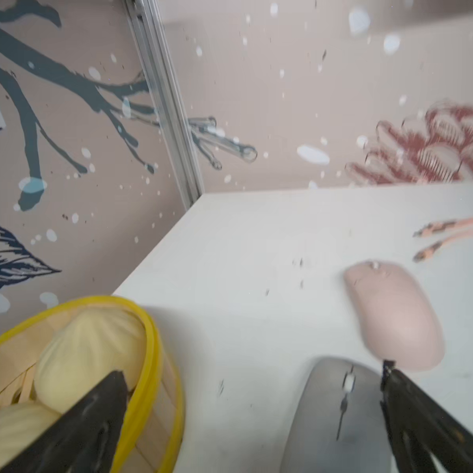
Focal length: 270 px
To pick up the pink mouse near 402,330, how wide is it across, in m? 0.057 meters
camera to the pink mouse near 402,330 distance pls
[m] 0.210 meters
